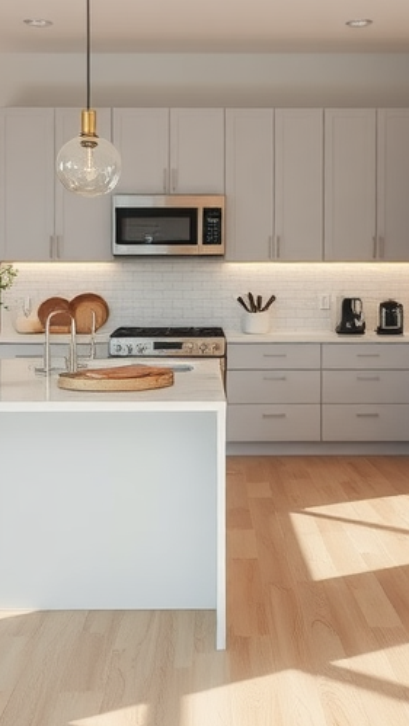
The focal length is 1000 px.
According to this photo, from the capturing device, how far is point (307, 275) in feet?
22.2

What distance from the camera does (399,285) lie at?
6.77 meters

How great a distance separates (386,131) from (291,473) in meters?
2.30

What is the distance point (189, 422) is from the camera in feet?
11.2

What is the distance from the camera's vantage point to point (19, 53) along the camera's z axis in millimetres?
6646

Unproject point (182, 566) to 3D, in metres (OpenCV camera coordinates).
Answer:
(-0.07, 0.71, 3.53)

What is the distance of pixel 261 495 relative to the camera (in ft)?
17.5

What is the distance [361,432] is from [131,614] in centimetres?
311

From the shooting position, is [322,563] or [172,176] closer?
[322,563]

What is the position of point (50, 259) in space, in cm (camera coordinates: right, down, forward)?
(-99, -67, 648)

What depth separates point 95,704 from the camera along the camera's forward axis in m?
2.78

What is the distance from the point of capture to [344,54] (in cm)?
659

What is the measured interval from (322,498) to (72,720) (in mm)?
2736

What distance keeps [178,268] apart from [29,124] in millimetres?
1351

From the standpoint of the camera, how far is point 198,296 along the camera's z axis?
6.79 m

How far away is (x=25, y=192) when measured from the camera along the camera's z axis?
6.42 m

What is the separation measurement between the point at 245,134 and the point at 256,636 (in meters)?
3.89

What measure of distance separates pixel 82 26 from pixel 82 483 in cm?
356

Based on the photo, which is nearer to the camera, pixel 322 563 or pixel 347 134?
pixel 322 563

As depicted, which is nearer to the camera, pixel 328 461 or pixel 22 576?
pixel 22 576

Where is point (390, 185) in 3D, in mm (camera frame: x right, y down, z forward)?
(1216, -1160, 6397)
